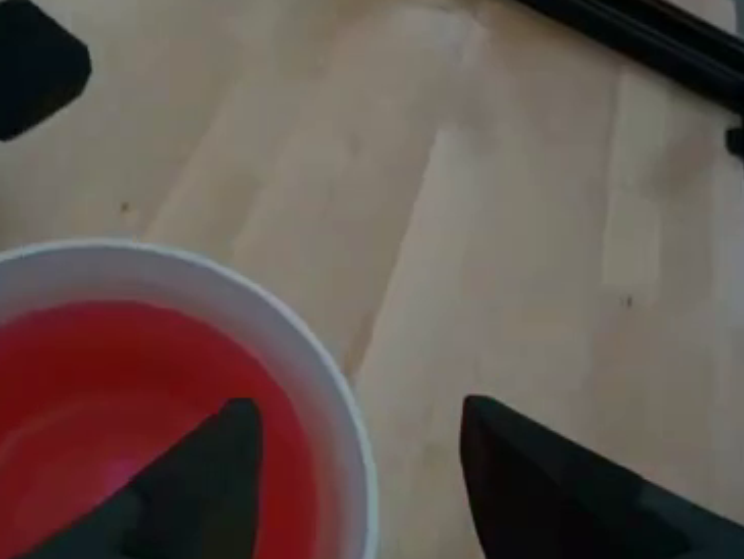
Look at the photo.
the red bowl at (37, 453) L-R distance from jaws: Left: 10.0 centimeters.
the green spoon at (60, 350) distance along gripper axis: No green spoon in this image.
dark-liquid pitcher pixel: Dark-liquid pitcher not visible.
